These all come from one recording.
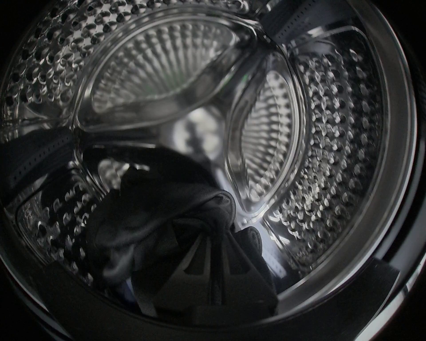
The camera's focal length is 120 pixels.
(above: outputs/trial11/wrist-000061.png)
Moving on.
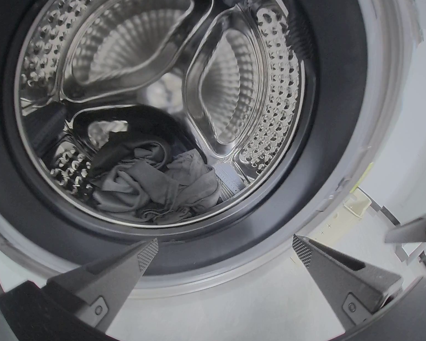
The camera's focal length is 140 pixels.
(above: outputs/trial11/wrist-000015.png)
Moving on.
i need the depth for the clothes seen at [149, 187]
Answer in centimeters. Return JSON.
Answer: {"answer_cm": 20}
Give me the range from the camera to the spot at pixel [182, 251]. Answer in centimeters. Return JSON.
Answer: {"answer_cm": 17}
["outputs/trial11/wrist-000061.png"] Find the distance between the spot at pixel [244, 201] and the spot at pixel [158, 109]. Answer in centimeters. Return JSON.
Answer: {"answer_cm": 24}
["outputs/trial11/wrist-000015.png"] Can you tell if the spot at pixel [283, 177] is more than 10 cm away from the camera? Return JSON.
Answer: {"answer": true}
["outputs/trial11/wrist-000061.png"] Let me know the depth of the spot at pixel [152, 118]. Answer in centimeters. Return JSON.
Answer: {"answer_cm": 14}
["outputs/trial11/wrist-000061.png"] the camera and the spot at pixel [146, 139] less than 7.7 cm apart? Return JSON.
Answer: {"answer": false}
